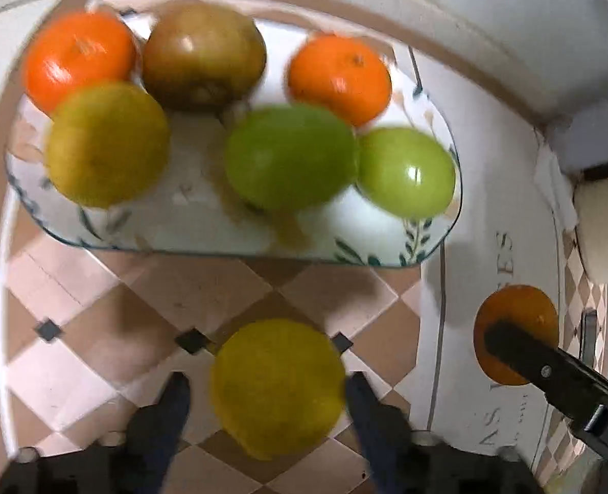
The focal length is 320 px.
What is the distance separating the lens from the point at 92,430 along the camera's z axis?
120 millimetres

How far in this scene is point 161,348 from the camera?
143 millimetres

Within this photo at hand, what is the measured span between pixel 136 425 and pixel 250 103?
175mm

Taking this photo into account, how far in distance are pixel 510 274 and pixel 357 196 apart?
7.04 inches

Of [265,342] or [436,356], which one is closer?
[265,342]

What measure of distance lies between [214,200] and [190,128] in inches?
1.81

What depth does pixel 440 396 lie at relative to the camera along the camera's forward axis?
7.84 inches

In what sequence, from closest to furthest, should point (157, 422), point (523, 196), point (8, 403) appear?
point (157, 422)
point (8, 403)
point (523, 196)

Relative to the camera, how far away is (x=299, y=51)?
15.3 cm

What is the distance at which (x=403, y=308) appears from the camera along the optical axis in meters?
0.197

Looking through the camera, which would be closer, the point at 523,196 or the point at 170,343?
the point at 170,343

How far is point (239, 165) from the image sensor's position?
0.128 metres

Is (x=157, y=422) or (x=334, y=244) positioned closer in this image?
(x=157, y=422)

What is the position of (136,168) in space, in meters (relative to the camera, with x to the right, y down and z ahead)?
(-0.067, -0.034, 0.112)

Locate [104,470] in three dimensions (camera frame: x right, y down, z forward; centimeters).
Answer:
(-4.6, 5.1, 4.8)

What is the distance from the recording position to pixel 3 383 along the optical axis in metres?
0.104

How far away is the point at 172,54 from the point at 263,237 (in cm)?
10.0

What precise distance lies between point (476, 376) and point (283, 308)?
0.177 metres

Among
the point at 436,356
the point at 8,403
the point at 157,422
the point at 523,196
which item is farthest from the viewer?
the point at 523,196

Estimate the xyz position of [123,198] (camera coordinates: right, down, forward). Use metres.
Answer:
(-0.076, -0.023, 0.119)

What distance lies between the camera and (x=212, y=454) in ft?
0.464

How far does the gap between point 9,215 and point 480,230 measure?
0.338m

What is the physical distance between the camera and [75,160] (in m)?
0.095
